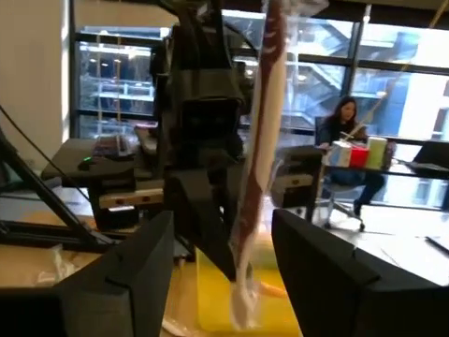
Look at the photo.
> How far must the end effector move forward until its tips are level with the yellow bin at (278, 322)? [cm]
24.5
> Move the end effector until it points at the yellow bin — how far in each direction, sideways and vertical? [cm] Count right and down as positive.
[10.6, 31.9]
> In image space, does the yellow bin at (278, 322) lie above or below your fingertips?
below
